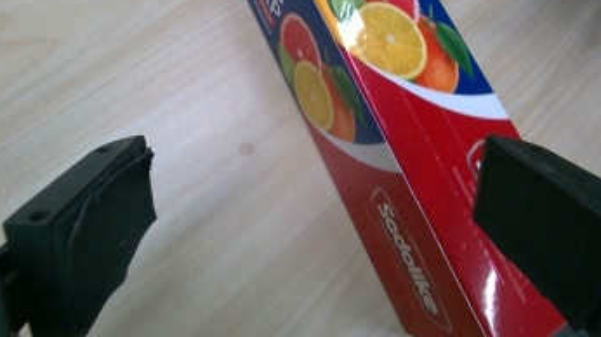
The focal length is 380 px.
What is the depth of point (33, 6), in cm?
16.2
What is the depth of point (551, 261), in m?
0.071
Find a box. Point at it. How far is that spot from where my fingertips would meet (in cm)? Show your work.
Where the fingertips would meet: pixel (308, 153), depth ≈ 11.4 cm
Box: pixel (396, 101), depth ≈ 12.9 cm
Ahead = object depth - fingertip depth = 12.9 - 11.4 = 1.5 cm
Right of the fingertips ≈ 3.2 cm
Down from the fingertips ≈ -1.7 cm
Straight-line distance = √(ahead² + right² + down²) = √(1.5² + 3.2² + (-1.7)²) = 3.9 cm
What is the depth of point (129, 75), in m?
0.163
